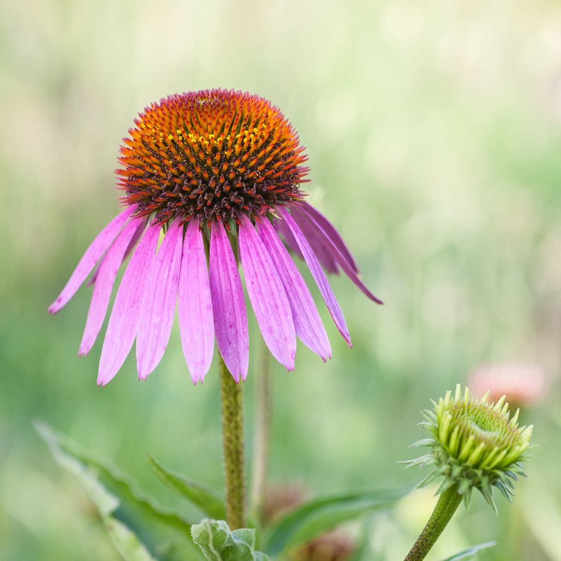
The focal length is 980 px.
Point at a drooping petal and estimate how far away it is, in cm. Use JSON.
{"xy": [195, 304], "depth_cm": 17.7}
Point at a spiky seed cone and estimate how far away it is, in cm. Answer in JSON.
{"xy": [210, 158], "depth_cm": 19.3}
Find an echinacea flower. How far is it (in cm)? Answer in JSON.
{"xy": [219, 210], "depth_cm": 18.8}
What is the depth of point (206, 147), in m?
0.194
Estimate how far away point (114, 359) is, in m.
0.179
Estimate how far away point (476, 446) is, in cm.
16.0
